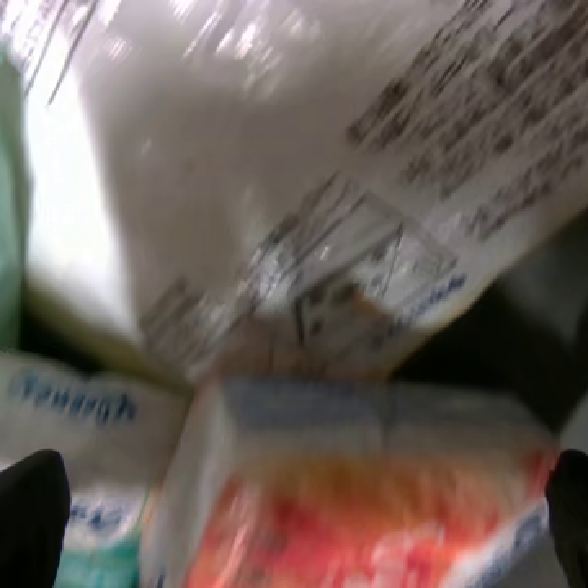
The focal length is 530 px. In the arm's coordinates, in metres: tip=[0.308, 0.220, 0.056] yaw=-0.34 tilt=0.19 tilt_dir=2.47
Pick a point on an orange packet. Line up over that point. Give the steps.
Orange packet: pixel (366, 481)
Going straight down, the gripper lands at: (297, 482)
Error right in the picture ≈ 0.012 m
Error up in the picture ≈ 0.008 m
Picture right, in the arm's axes = (cos(yaw), sin(yaw)) = (cos(-0.34), sin(-0.34)) = (0.943, -0.333)
Picture up, in the arm's axes = (-sin(yaw), cos(yaw)) = (0.333, 0.943)
Move = error right · picture right + error up · picture up = 0.012 · (0.943, -0.333) + 0.008 · (0.333, 0.943) = (0.014, 0.004) m
Target = tip + move = (0.308, 0.220) + (0.014, 0.004) = (0.322, 0.224) m
Length of the move = √(0.014² + 0.004²) = 0.015 m
Lined up already (within 0.02 m)? 0.015 < 0.02, so yes
